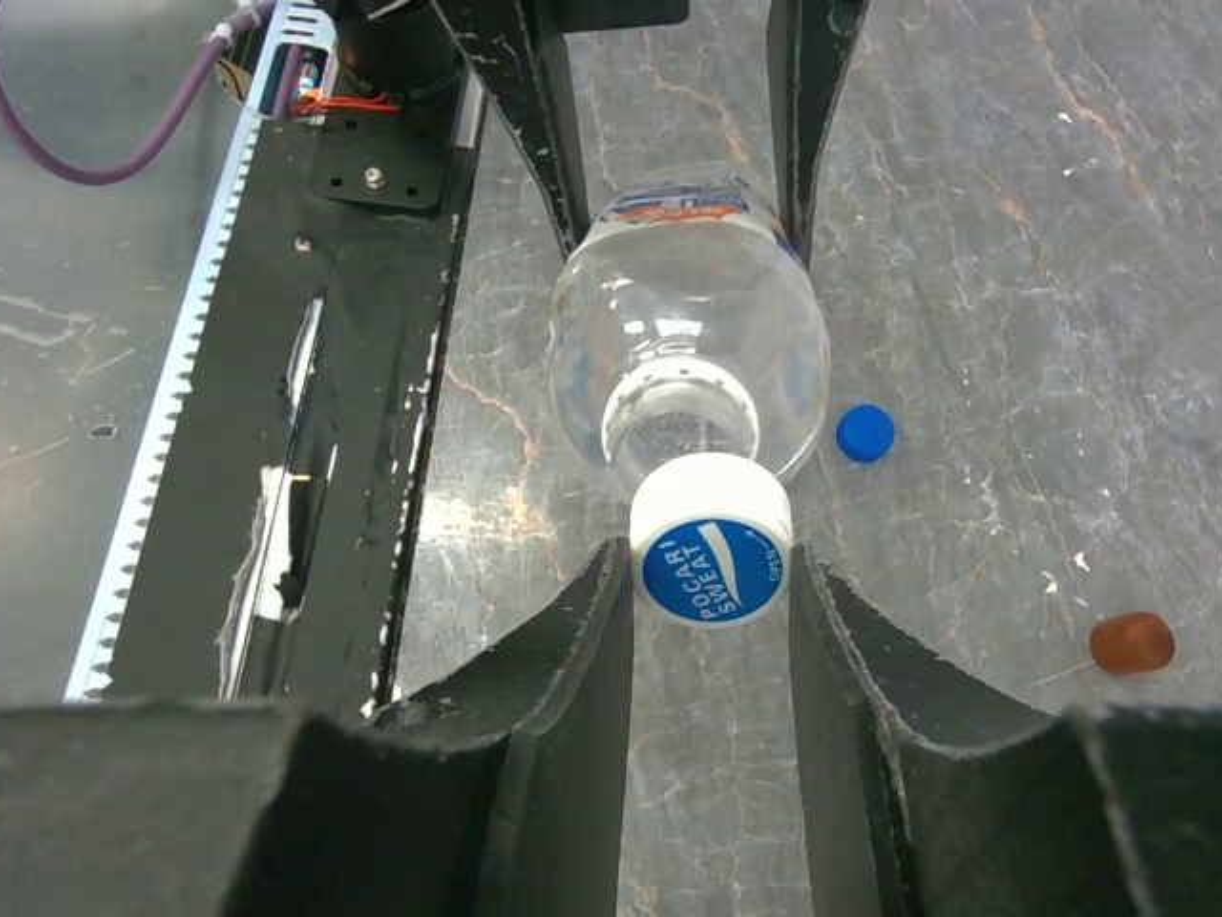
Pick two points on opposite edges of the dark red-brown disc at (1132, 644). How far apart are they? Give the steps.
Physical size ≈ 3.1 cm
Edges: (1125, 614), (1139, 675)
Size in pixels = √((1139 − 1125)² + (675 − 614)²) = 63 px
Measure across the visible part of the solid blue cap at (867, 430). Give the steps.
Physical size ≈ 3.4 cm
Edges: (844, 455), (887, 411)
Size in pixels = √((887 − 844)² + (455 − 411)²) = 62 px
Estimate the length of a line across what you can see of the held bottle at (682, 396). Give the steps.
Physical size ≈ 6.3 cm
Edges: (552, 396), (825, 396)
Size in pixels = 825 − 552 = 273 px
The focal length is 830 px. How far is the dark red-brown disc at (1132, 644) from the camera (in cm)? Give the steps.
Depth = focal length × physical size / size in pixels = 830 × 3.1 / 63 = 40.8 cm
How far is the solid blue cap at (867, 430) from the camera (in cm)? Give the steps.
Depth = focal length × physical size / size in pixels = 830 × 3.4 / 62 = 45.5 cm
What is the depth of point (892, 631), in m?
0.10
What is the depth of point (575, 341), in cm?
18.0
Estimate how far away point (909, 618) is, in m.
0.42
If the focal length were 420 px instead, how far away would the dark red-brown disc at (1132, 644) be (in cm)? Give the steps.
Depth = focal length × physical size / size in pixels = 420 × 3.1 / 63 = 20.7 cm
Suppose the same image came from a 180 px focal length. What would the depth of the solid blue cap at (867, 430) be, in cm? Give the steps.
Depth = focal length × physical size / size in pixels = 180 × 3.4 / 62 = 9.9 cm
